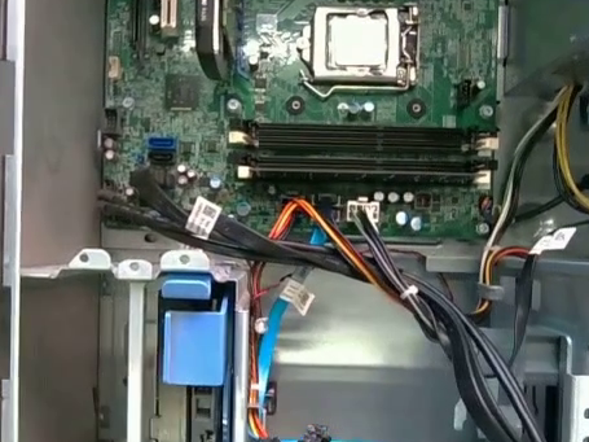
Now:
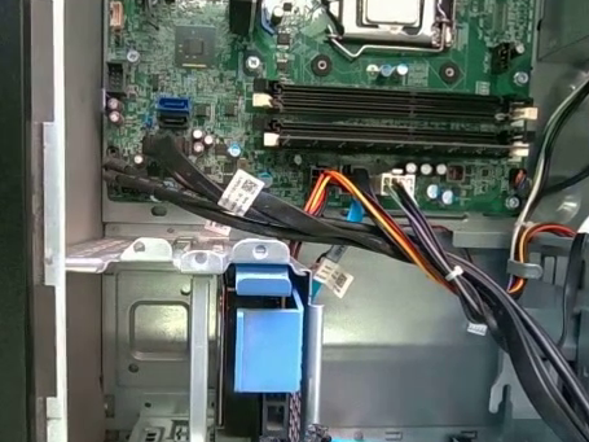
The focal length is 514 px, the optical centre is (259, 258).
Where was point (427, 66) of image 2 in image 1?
[395, 103]
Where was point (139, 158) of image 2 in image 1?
[130, 190]
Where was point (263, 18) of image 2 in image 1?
[238, 66]
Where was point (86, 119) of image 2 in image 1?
[82, 157]
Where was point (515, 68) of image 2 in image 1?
[480, 102]
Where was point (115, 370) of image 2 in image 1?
[112, 384]
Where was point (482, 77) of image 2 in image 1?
[448, 111]
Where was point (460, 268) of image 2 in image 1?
[415, 288]
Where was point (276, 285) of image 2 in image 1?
[196, 289]
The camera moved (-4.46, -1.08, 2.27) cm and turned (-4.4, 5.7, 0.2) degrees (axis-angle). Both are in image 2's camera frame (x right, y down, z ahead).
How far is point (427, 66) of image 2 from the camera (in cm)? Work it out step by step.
In image 1: (395, 103)
Lens distortion: small
Without the rotation = (395, 103) rotated by (4.4, -5.7, -0.2) degrees = (344, 62)
Parallax in x = 344 − 427 = -83 px
Pixels from centre = 344 − 259 = 85 px
Depth = (focal length × move right − pixels from centre × move ahead) ÷ parallax = (514 × (-4.46) − 85 × 2.27) ÷ (-83) = (-2292.44 − 192.95) ÷ (-83) = -2485.39 ÷ (-83) = 29.9 cm
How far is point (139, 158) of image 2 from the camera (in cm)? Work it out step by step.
In image 1: (130, 190)
Lens distortion: small
Without the rotation = (130, 190) rotated by (4.4, -5.7, -0.2) degrees = (72, 147)
Parallax in x = 72 − 139 = -67 px
Pixels from centre = 72 − 259 = -187 px
Depth = (focal length × move right − pixels from centre × move ahead) ÷ parallax = (514 × (-4.46) − (-187) × 2.27) ÷ (-67) = (-2292.44 − (-424.49)) ÷ (-67) = -1867.95 ÷ (-67) = 27.9 cm
